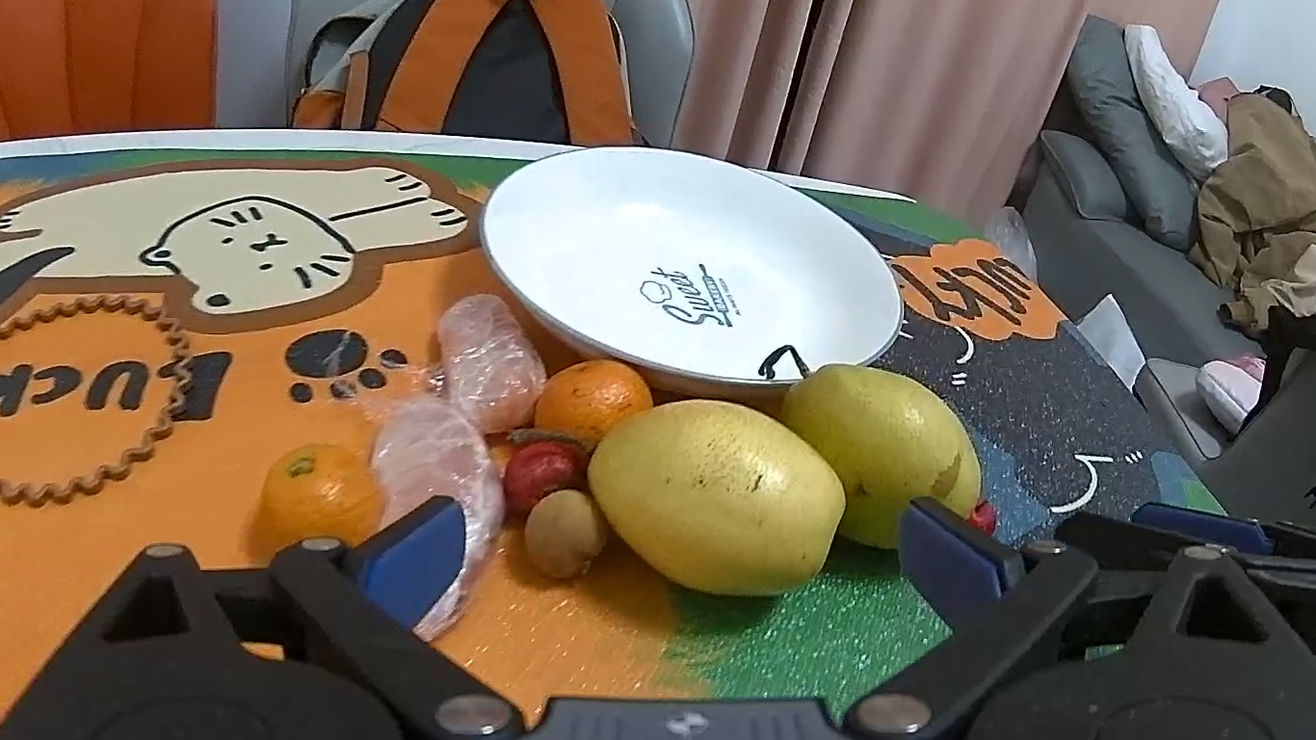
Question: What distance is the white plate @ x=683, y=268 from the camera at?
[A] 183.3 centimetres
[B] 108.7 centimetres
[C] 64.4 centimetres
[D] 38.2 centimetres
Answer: D

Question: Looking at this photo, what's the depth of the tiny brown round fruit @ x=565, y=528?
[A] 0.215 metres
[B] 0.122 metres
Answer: A

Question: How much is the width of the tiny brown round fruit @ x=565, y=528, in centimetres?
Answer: 2.4 centimetres

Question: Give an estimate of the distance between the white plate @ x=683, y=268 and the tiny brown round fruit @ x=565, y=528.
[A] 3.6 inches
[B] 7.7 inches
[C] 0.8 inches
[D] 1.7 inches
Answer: B

